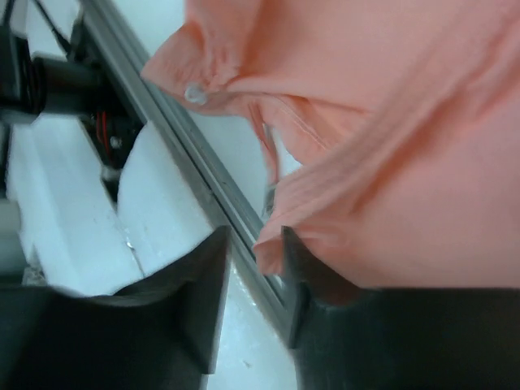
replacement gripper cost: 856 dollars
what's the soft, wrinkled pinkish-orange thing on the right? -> it looks like a piece of fabric, maybe a garment or a cloth.
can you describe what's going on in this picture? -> a blurry close-up shows salmon-coloured fabric lying on a white surface, with the dark gripper fingers reaching in from the bottom. a grey strip runs diagonally along the edge of the surface, and some dark equipment with a bit of red is visible at the upper left.
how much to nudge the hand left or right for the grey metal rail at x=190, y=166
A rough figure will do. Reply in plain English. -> 6 cm to the left or so.
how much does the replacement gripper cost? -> the replacement gripper costs 856 dollars.
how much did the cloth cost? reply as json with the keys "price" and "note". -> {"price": null, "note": "can't tell the price from a photo"}
